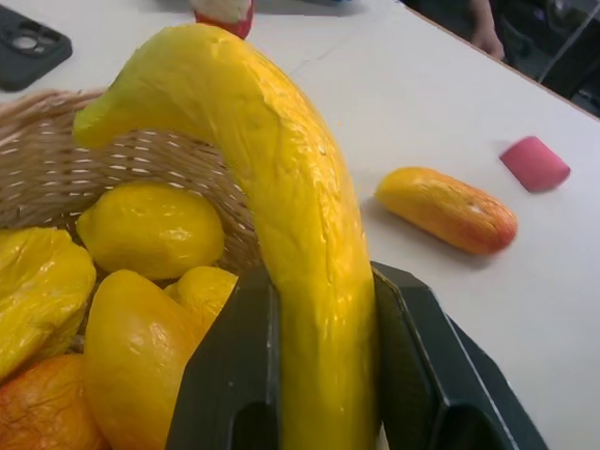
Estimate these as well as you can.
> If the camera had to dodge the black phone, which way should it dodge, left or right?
right
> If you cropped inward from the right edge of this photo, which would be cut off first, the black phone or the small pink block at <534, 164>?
the small pink block
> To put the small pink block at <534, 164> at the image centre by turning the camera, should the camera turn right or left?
right
